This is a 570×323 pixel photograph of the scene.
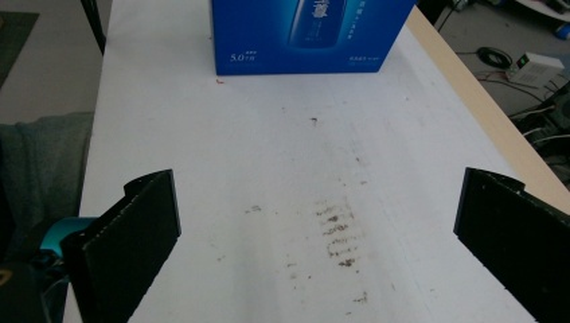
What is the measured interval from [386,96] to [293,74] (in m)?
0.14

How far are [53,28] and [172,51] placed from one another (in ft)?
4.99

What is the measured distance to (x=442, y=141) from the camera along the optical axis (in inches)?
15.31

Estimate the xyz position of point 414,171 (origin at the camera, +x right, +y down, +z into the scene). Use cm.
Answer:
(15.8, 1.3, 35.4)

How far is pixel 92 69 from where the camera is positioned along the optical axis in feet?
4.37

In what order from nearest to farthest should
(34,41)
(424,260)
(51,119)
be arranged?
(424,260) → (51,119) → (34,41)

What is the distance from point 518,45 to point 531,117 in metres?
1.06

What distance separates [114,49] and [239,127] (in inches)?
8.45

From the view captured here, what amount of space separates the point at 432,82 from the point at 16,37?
181.9 cm

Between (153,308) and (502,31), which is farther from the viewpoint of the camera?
(502,31)

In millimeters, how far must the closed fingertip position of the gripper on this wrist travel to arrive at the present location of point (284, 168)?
217

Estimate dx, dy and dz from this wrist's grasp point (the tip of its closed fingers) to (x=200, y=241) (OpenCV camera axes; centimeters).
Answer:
(-8.7, 6.8, 15.9)

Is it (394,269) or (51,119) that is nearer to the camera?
(394,269)

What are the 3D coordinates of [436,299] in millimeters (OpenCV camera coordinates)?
(143, 130, 273)

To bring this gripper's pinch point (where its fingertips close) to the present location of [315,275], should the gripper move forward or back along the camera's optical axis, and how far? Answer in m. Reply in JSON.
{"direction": "forward", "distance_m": 0.157}

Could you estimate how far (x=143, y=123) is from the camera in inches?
13.21

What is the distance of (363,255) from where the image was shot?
0.941 feet

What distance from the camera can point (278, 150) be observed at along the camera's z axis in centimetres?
34.2

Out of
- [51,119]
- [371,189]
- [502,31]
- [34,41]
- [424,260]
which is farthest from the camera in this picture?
[502,31]

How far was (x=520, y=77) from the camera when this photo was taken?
5.744 ft

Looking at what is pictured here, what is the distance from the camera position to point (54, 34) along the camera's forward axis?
1426 mm

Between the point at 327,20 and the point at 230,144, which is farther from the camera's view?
the point at 327,20

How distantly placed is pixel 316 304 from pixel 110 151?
0.26 meters

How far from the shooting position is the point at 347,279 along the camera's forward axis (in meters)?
0.27

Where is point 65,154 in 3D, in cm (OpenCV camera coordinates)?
(-29.1, -0.9, 38.4)

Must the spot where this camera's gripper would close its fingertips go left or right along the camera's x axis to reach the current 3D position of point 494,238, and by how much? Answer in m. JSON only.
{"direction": "right", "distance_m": 0.049}

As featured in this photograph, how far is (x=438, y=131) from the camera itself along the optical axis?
400 mm
